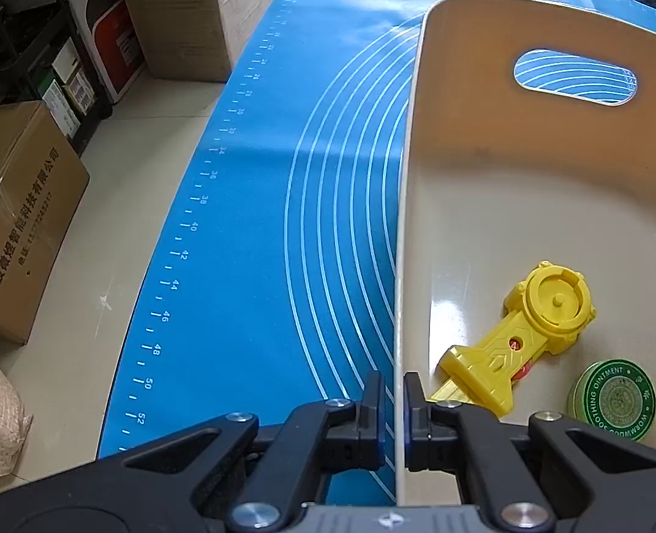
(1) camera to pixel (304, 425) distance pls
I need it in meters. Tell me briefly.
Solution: Roughly 0.092m.
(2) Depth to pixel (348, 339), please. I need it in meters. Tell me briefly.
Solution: Approximately 0.237m.
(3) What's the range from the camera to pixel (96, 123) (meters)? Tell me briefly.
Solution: It's about 0.942m away.
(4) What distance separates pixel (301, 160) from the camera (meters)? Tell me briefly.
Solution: It's about 0.294m away.
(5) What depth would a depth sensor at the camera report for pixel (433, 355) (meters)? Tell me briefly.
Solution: It's 0.227m away.
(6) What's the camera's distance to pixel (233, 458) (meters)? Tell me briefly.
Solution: About 0.076m from the camera.
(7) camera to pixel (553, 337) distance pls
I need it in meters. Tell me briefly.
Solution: 0.211m, roughly.
